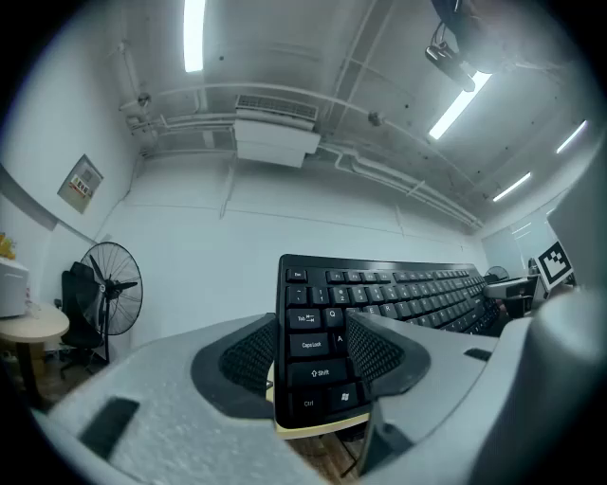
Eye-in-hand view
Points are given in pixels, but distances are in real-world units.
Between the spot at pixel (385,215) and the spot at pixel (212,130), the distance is 2.77 metres.
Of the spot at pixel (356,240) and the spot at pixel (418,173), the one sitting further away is the spot at pixel (418,173).
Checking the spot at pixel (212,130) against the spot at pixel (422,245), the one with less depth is the spot at pixel (212,130).
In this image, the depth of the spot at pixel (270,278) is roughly 1.35 metres.
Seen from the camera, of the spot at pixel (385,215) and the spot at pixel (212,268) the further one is the spot at pixel (385,215).
